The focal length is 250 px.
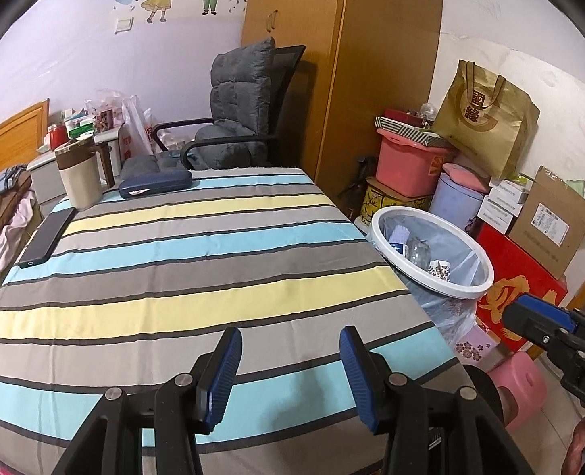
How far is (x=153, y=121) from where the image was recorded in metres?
0.976

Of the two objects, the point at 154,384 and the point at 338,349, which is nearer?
the point at 154,384

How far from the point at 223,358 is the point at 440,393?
0.083 m

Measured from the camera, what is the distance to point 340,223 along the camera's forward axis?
0.378 metres

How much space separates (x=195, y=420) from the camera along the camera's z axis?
0.180 feet

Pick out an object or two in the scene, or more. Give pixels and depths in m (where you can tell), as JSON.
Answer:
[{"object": "striped tablecloth", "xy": [175, 267], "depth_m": 0.259}, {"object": "beige lidded mug", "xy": [80, 179]}, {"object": "black phone", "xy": [46, 237]}, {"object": "dark blue case", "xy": [155, 183], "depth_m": 0.404}, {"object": "bin", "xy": [384, 254], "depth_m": 0.334}]

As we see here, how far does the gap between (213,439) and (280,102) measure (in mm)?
727

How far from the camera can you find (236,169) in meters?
0.529

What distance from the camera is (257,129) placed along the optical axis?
0.626 meters

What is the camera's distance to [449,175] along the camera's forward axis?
0.709m

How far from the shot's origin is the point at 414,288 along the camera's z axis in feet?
1.017

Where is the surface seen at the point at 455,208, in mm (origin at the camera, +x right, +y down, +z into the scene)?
(545, -112, 700)

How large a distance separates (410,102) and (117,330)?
1100mm

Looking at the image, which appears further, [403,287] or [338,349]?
[403,287]

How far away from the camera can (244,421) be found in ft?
0.445

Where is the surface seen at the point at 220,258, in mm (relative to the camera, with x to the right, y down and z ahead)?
(-84, 24, 282)

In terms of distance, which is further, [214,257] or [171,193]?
[171,193]

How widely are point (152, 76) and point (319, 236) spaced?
1223mm
